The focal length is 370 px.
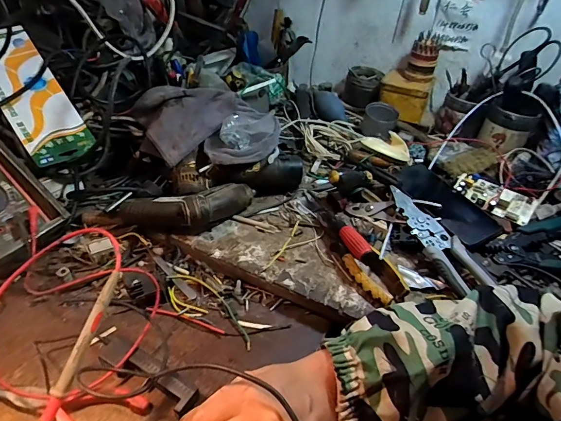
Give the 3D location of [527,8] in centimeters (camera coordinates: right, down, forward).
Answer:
(48.6, -39.8, 72.3)

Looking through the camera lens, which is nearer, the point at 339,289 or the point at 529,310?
the point at 529,310

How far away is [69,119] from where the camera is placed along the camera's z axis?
56.1 cm

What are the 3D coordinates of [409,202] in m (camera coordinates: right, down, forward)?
(0.184, -0.011, 0.528)

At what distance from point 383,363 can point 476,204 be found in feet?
1.246

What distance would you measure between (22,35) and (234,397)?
2.139 ft

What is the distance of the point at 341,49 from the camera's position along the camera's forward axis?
0.869 metres

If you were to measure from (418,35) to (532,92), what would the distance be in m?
0.255

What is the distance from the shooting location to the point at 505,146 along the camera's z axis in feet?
2.310

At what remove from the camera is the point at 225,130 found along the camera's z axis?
22.07 inches

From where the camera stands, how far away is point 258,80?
779mm

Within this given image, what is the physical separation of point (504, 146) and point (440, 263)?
0.385 meters

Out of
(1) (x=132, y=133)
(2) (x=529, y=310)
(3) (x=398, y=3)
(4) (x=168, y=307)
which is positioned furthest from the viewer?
(3) (x=398, y=3)

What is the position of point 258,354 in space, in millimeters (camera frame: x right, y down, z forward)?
(-24, 160, 414)

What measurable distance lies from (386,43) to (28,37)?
682 millimetres

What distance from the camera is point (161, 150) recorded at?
55.1 cm

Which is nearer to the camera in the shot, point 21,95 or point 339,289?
point 339,289

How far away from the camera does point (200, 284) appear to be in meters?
0.471

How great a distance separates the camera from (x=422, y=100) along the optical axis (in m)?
0.752

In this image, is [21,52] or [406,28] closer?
[21,52]

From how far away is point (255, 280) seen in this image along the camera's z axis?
1.540 feet

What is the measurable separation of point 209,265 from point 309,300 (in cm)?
14.0

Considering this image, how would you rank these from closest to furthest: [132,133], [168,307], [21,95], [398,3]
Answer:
1. [168,307]
2. [21,95]
3. [132,133]
4. [398,3]
